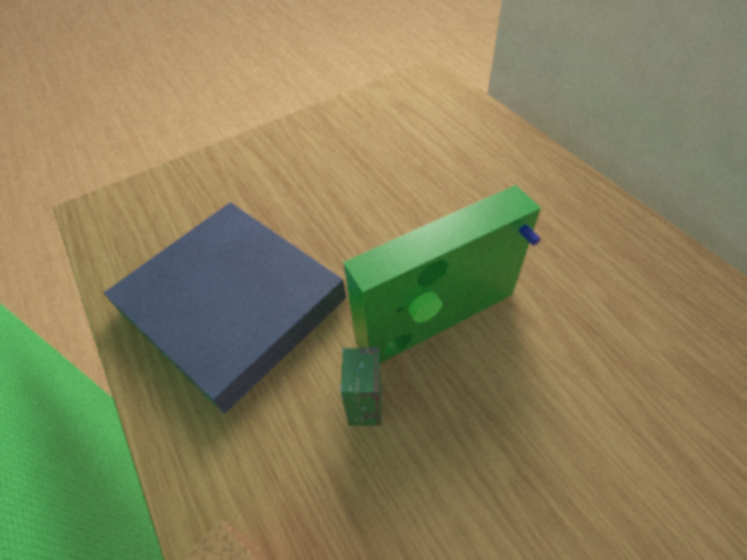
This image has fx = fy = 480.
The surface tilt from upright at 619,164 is 0 deg.
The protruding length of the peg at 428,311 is 0.4 in.
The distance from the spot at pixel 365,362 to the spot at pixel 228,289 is 8.2 in.
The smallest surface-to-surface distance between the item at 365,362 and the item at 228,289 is 3.2 in.
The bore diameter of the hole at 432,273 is 1.4 in.
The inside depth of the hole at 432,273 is 0.5 in.
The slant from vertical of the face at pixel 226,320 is 90 deg.
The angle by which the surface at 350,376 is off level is 0 deg.
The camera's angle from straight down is 37 deg.
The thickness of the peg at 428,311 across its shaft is 1.3 in.
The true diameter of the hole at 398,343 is 1.3 in.
